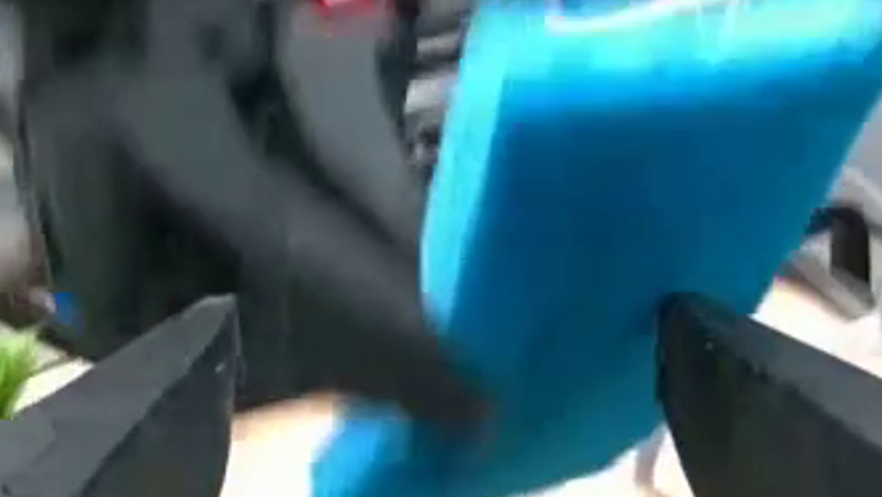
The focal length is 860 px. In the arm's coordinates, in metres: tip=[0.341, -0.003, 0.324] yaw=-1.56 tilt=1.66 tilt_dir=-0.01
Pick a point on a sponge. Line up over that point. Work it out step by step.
Sponge: pixel (646, 203)
Spot straight below the gripper: (440, 323)
Offset right in the image ≈ 0.026 m
Offset up in the image ≈ -0.009 m, after correcting for the viewing angle (in raw pixels, the point is above the landing spot)
Image right, in the arm's axes = (cos(yaw), sin(yaw)) = (cos(-1.56), sin(-1.56)) = (0.011, -1.000)
Image up, in the arm's axes = (-sin(yaw), cos(yaw)) = (1.000, 0.011)
Move = offset right × image right + offset up × image up = 0.026 × (0.011, -1.000) + (-0.009) × (1.000, 0.011) = (-0.009, -0.026) m
New position = tip + move = (0.341, -0.003) + (-0.009, -0.026) = (0.332, -0.029) m
Distance to move = √((-0.009)² + (-0.026)²) = 0.028 m
Lined up before moving (within 0.02 m)? 0.028 ≥ 0.02, so no
